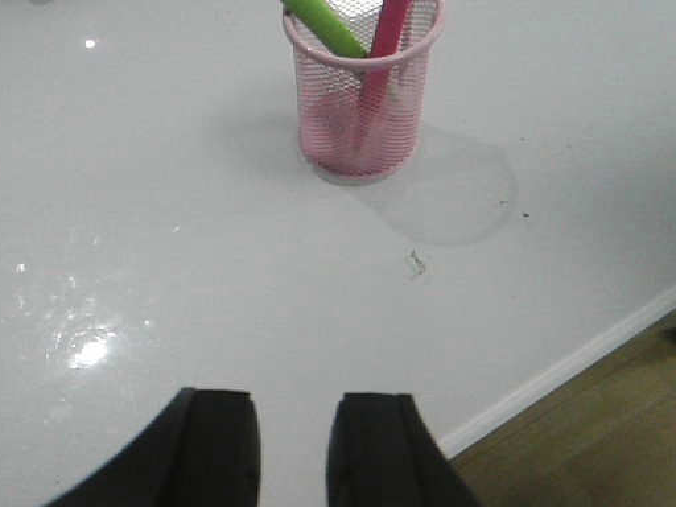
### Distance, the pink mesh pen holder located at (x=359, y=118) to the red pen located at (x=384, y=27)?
2.1in

